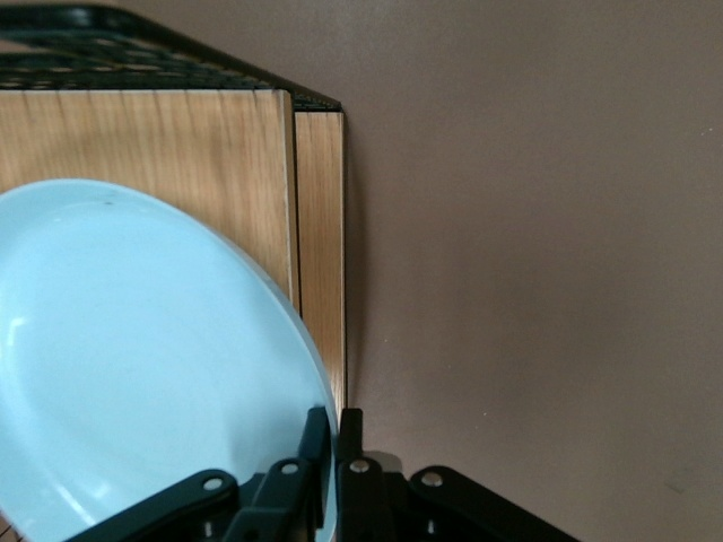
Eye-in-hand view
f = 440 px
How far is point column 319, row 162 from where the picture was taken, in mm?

about 297mm

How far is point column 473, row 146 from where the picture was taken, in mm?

about 306mm

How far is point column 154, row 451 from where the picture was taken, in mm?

about 179mm

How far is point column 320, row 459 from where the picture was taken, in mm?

about 128mm

